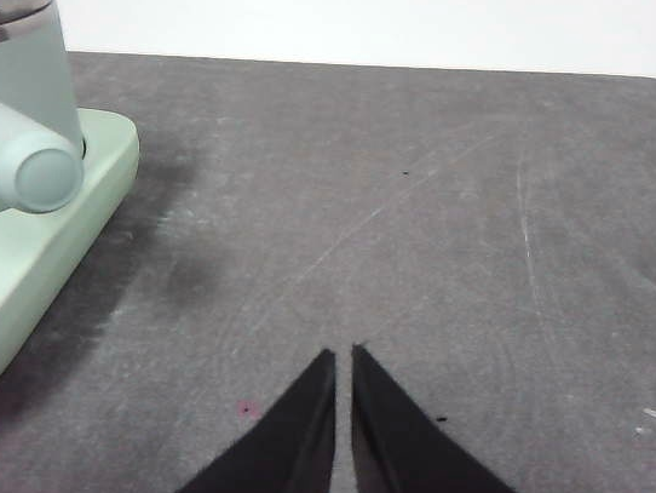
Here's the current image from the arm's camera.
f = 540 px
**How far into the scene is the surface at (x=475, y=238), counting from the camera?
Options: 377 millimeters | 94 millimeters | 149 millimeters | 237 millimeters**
377 millimeters

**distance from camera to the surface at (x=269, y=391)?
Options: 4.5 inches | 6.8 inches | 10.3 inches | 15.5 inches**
10.3 inches

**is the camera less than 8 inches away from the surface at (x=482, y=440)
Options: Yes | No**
No

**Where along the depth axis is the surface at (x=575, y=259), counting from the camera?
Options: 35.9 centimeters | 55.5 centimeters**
35.9 centimeters

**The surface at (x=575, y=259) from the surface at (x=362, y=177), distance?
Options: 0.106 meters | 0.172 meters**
0.172 meters

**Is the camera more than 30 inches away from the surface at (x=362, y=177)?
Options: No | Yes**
No

